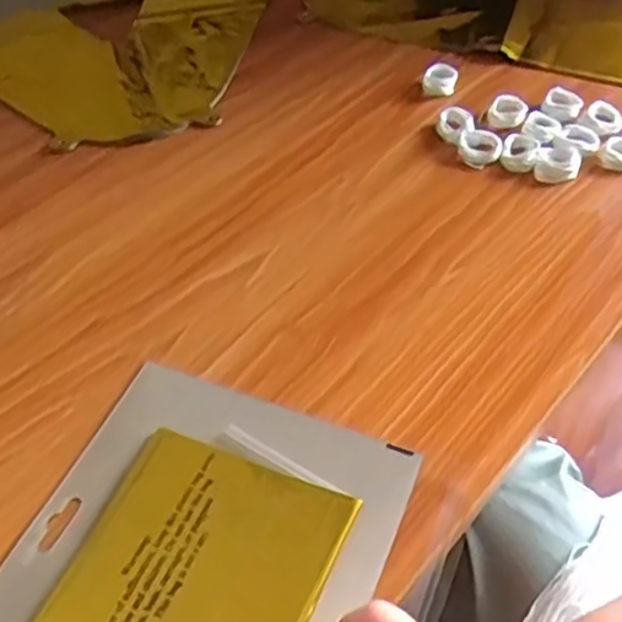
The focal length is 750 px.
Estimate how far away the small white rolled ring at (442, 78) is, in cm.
57.8
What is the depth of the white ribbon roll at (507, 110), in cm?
55.6
